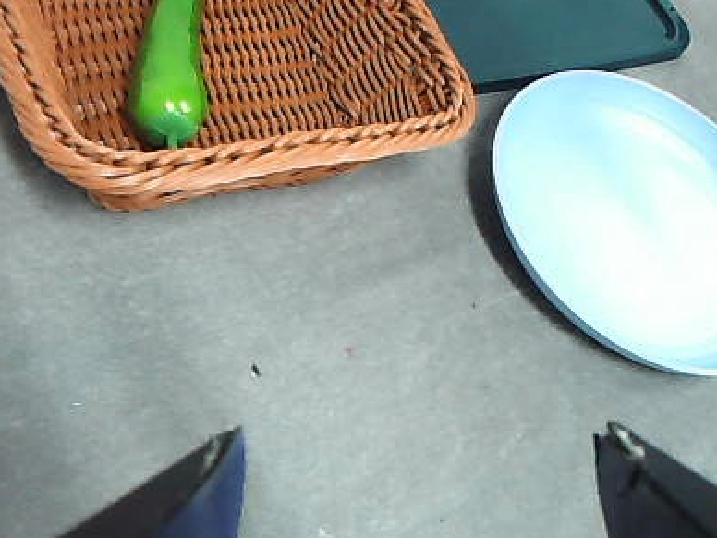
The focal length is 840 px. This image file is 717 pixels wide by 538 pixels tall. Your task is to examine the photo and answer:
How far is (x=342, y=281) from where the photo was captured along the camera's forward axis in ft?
1.269

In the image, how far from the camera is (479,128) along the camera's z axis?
1.540ft

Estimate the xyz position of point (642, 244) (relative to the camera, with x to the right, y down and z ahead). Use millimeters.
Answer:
(161, -14, 466)

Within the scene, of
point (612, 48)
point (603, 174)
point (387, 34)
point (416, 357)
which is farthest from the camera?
point (612, 48)

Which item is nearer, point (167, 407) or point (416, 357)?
point (167, 407)

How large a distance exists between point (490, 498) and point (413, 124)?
16.4cm

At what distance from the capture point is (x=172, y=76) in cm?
35.7

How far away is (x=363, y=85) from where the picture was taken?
1.386 feet

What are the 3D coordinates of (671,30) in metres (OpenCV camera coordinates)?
(0.219, -0.167, 0.578)

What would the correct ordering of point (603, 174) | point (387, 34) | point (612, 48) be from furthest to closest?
point (612, 48), point (603, 174), point (387, 34)

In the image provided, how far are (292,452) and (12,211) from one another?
0.488ft

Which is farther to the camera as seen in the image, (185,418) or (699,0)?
(699,0)

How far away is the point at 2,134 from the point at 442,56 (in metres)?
0.195

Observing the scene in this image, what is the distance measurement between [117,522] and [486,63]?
1.432 ft

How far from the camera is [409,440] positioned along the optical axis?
0.356m

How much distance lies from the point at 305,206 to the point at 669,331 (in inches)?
8.05

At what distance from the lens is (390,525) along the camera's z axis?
334 mm

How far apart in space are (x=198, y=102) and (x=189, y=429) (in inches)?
5.32

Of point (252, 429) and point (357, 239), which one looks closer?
point (252, 429)

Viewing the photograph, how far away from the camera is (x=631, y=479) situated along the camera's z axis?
111 millimetres

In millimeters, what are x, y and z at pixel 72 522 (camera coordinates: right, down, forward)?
(-98, 88, 299)

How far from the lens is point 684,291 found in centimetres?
45.7

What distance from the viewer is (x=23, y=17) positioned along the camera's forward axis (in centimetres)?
32.6
